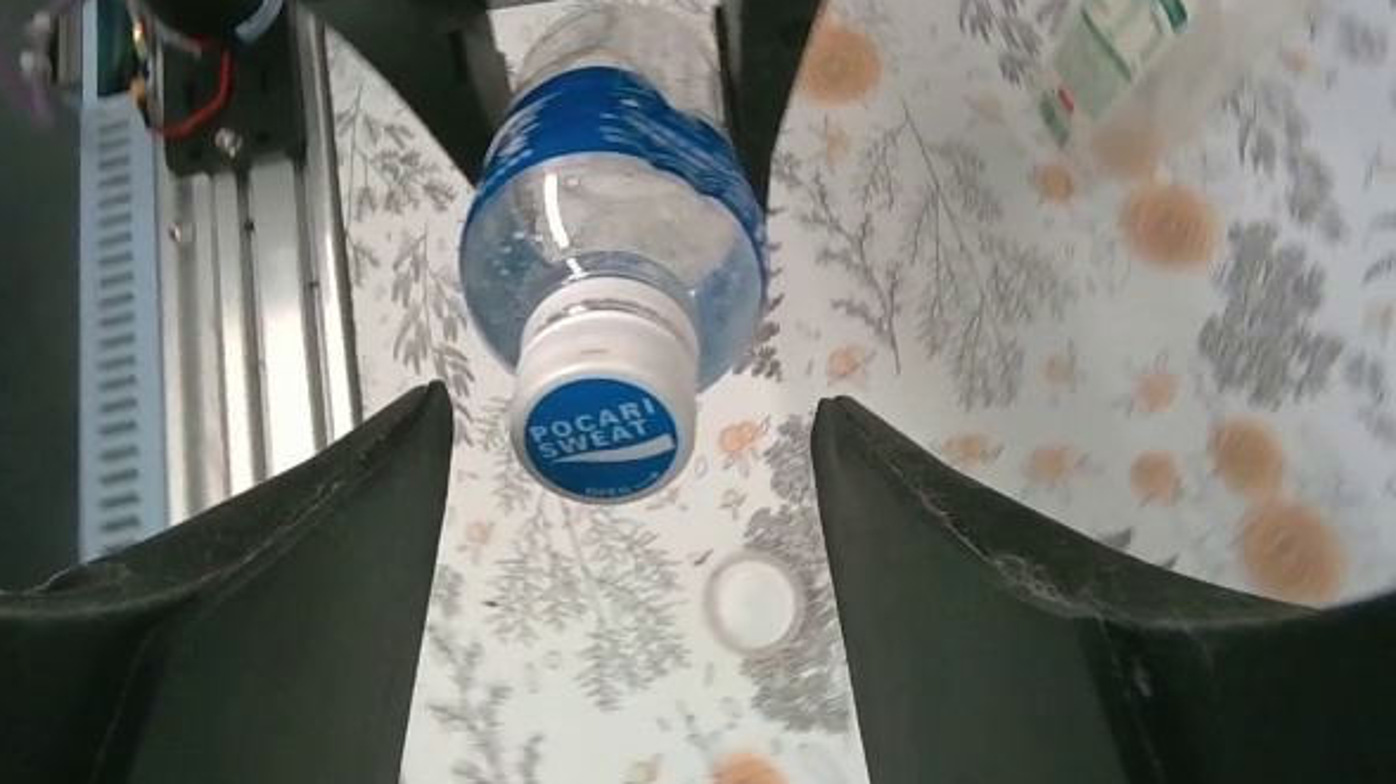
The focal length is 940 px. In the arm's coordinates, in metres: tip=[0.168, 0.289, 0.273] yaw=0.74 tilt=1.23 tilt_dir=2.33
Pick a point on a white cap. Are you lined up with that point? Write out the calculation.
White cap: pixel (607, 370)
Going straight down, the gripper lands at: (631, 414)
Error right in the picture ~ -0.002 m
Error up in the picture ~ 0.005 m
Picture right, in the arm's axes = (cos(yaw), sin(yaw)) = (cos(0.74), sin(0.74)) = (0.738, 0.674)
Picture up, in the arm's axes = (-sin(yaw), cos(yaw)) = (-0.674, 0.738)
Move = error right * picture right + error up * picture up = -0.002 * (0.738, 0.674) + 0.005 * (-0.674, 0.738) = (-0.005, 0.002) m
Goal = tip + move = (0.168, 0.289) + (-0.005, 0.002) = (0.163, 0.291) m
Length of the move = sqrt((-0.005)**2 + 0.002**2) = 0.005 m
Lined up (within 0.02 m)? 0.005 < 0.02, so yes
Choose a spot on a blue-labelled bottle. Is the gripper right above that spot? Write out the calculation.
Blue-labelled bottle: pixel (615, 256)
Going straight down, the gripper lands at: (631, 414)
Error right in the picture ~ -0.004 m
Error up in the picture ~ 0.031 m
Picture right, in the arm's axes = (cos(yaw), sin(yaw)) = (cos(0.74), sin(0.74)) = (0.738, 0.674)
Picture up, in the arm's axes = (-sin(yaw), cos(yaw)) = (-0.674, 0.738)
Move = error right * picture right + error up * picture up = -0.004 * (0.738, 0.674) + 0.031 * (-0.674, 0.738) = (-0.024, 0.020) m
Goal = tip + move = (0.168, 0.289) + (-0.024, 0.020) = (0.144, 0.309) m
Length of the move = sqrt((-0.024)**2 + 0.020**2) = 0.031 m
Lined up (within 0.02 m)? 0.031 >= 0.02, so no
